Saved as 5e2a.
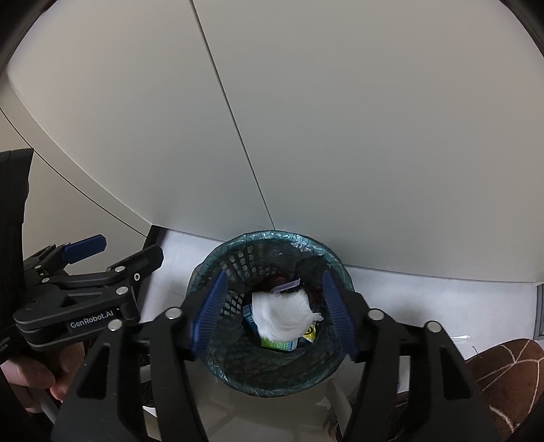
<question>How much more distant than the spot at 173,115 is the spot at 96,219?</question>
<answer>Around 23 cm.</answer>
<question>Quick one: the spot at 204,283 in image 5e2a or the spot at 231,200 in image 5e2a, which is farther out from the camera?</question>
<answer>The spot at 204,283 in image 5e2a.</answer>
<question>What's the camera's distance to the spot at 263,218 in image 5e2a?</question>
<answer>Around 33 cm.</answer>
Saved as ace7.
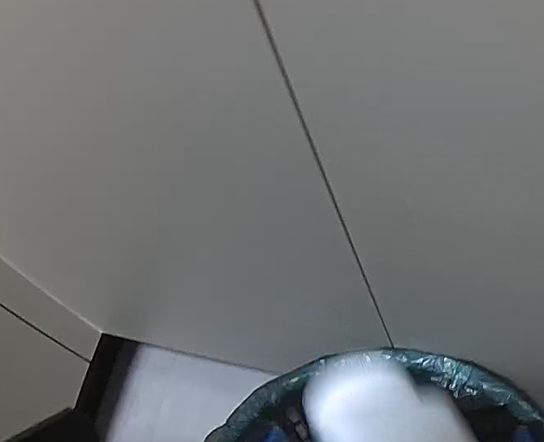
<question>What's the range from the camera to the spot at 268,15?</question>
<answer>Around 15 cm.</answer>
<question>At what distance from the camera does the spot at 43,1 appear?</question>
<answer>Around 17 cm.</answer>
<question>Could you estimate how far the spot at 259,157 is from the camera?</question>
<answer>Around 21 cm.</answer>
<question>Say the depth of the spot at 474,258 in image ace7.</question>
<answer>Around 22 cm.</answer>
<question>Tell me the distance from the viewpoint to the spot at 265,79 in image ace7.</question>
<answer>Around 17 cm.</answer>
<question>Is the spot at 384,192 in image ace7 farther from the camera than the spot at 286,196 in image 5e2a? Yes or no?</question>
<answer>No.</answer>
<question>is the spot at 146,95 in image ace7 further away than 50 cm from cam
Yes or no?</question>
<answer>No.</answer>
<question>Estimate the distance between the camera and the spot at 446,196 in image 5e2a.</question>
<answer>Around 16 cm.</answer>
